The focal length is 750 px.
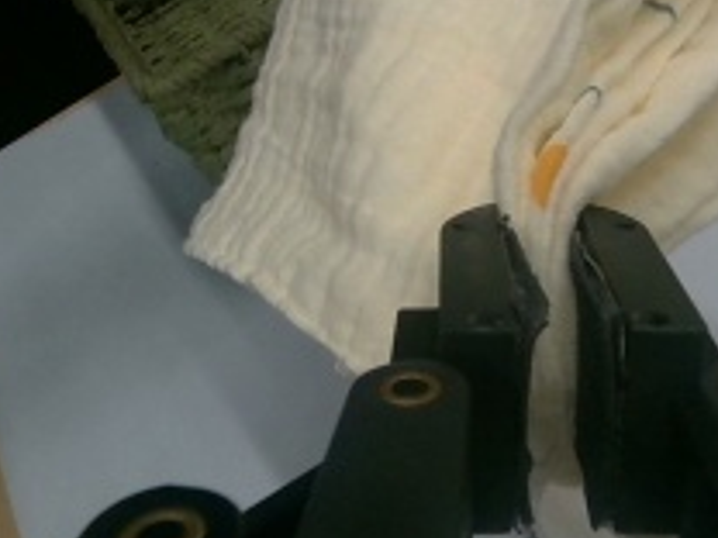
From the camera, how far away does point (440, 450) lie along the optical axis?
0.063m

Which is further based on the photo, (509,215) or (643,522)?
(509,215)

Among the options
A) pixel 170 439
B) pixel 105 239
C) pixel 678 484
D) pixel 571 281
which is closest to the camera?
pixel 678 484

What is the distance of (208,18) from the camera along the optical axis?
0.469m

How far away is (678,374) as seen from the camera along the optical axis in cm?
7.2

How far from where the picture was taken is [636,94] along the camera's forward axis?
0.346 ft

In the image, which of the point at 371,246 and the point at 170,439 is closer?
the point at 371,246

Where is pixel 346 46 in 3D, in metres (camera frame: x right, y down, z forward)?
(-0.002, -0.046, 0.156)

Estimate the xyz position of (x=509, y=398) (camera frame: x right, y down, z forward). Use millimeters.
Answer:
(16, 13, 78)

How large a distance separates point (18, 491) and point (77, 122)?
0.217 metres

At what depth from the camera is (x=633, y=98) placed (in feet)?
0.346

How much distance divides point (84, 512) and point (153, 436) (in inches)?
1.43

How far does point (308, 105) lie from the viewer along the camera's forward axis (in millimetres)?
165

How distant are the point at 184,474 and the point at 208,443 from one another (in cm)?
1.4

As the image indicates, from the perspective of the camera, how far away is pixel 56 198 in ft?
1.394

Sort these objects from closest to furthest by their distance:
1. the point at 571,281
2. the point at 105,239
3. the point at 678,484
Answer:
the point at 678,484, the point at 571,281, the point at 105,239

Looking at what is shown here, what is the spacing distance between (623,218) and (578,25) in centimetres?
3.0

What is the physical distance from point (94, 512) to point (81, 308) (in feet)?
0.332

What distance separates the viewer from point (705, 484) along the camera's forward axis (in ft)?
0.208

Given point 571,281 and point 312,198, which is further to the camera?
point 312,198

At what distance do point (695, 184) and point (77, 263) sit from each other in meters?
0.333

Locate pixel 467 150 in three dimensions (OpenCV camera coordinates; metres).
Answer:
(0.019, -0.020, 0.125)

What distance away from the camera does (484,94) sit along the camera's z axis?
128mm
